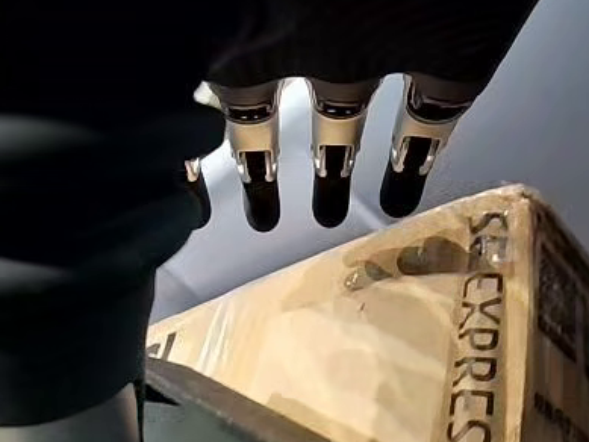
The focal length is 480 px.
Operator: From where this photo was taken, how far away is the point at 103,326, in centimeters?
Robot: 5.9 cm
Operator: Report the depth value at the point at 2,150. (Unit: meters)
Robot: 0.048 m
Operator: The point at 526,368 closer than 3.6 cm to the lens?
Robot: No
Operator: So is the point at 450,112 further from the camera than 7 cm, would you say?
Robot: Yes
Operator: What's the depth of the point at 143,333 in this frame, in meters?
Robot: 0.067 m
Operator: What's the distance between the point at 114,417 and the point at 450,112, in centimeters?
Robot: 9.7 cm
